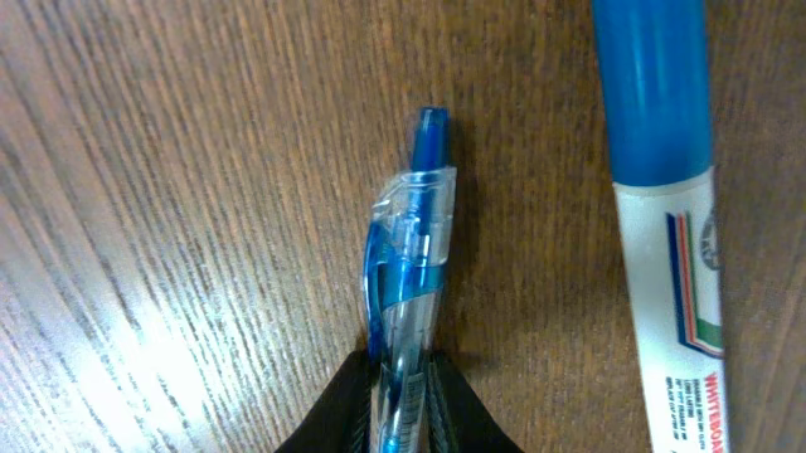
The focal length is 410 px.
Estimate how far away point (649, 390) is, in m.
0.091
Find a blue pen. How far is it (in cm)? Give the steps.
Location: (412, 209)
Opposite edges: (365, 273), (442, 284)
Span in pixels = √((442 - 365)² + (284 - 273)²) = 78 px
Actual span ≈ 1.6 cm
Distance from the camera = focal length × actual span / span in pixels = 410 × 1.6 / 78 = 8.4 cm
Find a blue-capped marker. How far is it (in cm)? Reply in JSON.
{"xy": [650, 30], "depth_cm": 6.2}
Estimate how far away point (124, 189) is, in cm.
8.3
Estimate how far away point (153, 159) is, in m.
0.081
